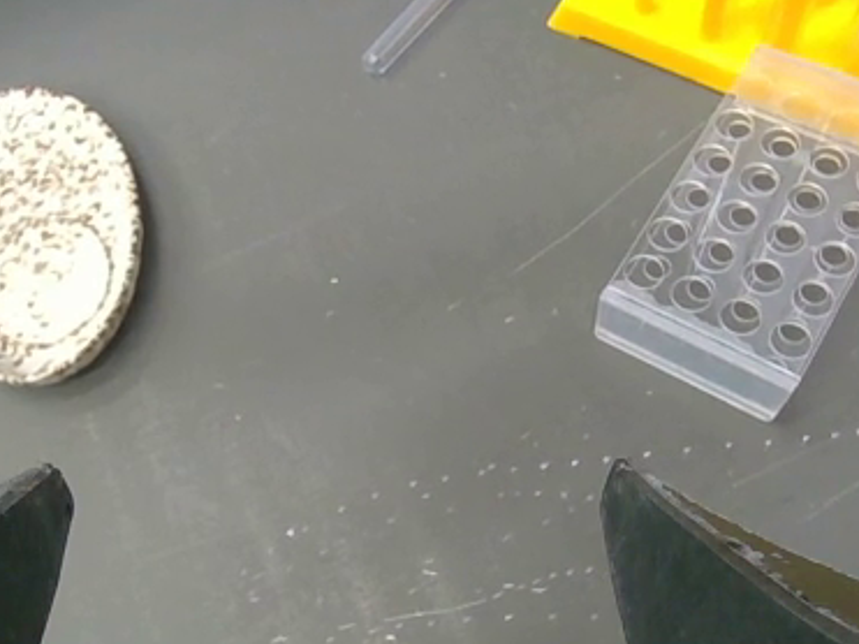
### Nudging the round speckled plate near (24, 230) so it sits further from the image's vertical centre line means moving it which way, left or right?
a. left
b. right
a. left

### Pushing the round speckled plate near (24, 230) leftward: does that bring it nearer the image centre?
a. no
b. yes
a. no

